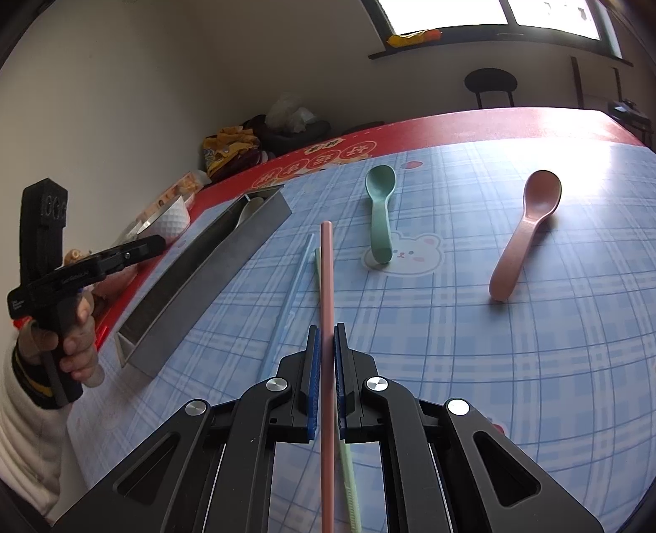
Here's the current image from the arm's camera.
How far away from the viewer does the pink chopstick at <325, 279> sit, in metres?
0.150 m.
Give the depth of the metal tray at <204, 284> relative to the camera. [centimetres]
24.9 cm.
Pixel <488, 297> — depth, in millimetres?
139 mm.
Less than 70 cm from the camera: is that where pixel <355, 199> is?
Yes.
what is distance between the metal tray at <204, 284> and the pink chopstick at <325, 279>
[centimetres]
16.3 cm.
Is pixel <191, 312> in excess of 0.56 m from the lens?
No.
